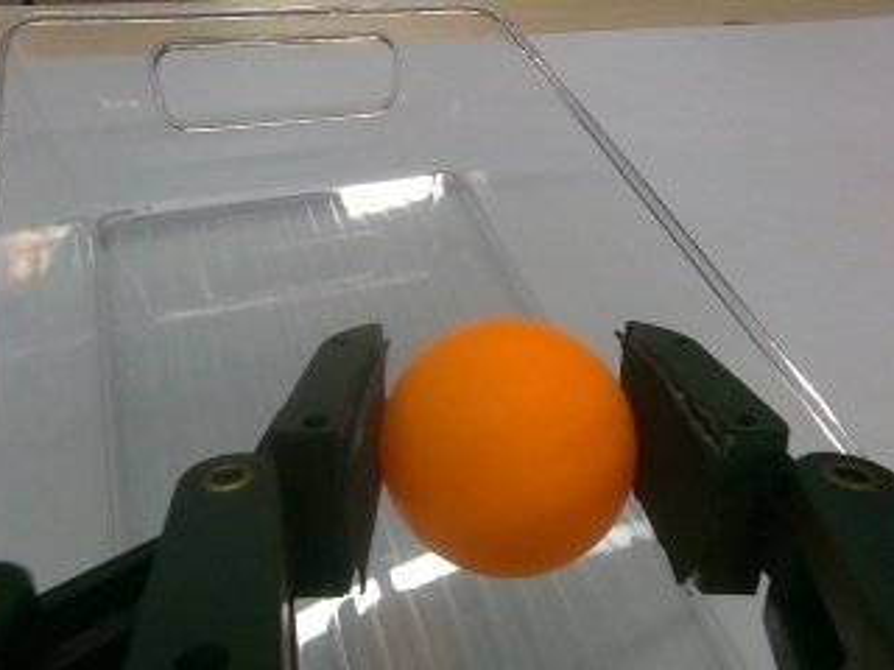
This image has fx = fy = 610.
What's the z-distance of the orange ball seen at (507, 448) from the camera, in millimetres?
79

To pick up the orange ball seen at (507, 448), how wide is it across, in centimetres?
3.5

